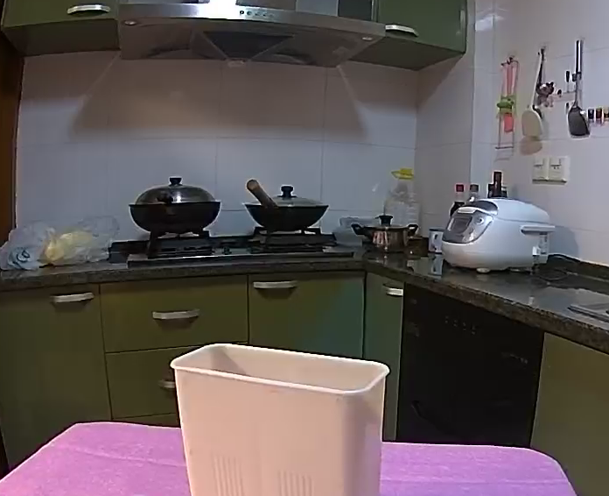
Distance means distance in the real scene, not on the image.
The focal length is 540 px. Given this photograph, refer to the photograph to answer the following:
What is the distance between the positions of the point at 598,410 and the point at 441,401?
569mm

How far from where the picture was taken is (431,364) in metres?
1.393

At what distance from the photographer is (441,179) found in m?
2.216

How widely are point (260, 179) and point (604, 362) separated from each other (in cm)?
167.0

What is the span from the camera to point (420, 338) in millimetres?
1457

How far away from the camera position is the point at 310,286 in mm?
1762

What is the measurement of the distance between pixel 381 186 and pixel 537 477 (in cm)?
200.0

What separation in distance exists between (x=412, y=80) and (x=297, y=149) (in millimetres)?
655

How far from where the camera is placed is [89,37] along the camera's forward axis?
1821mm

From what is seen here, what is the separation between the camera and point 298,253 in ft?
5.937

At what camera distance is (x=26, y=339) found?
1.505 m

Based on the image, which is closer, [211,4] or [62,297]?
[62,297]

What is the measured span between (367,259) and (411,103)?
3.241 ft

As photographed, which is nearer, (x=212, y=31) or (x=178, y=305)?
(x=178, y=305)

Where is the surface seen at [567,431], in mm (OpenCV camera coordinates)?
(492, 333, 882)

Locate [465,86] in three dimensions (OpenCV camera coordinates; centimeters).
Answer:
(62.5, -68.0, 207.3)

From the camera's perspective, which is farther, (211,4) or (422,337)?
(211,4)

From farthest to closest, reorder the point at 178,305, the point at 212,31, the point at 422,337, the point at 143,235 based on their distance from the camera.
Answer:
the point at 143,235, the point at 212,31, the point at 178,305, the point at 422,337

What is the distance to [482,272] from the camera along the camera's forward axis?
1.479 meters

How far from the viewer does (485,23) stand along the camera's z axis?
198.6 centimetres

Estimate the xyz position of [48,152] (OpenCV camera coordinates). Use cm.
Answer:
(-103.2, -42.0, 199.1)

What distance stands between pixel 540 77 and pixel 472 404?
1.231m

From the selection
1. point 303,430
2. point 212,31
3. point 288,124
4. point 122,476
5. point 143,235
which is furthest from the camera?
point 288,124
